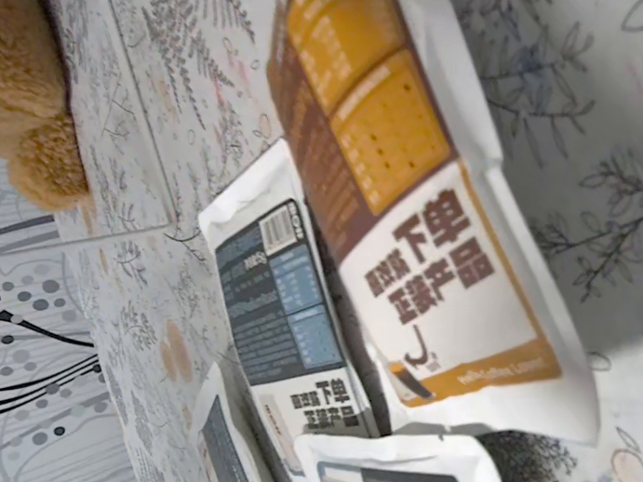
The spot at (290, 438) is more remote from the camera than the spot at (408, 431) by 8.7 cm.
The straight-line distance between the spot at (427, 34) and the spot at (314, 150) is 4.4 cm.
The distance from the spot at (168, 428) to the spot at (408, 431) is 39.3 cm.
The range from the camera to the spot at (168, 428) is 53.5 cm.
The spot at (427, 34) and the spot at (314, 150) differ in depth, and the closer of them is the spot at (427, 34).
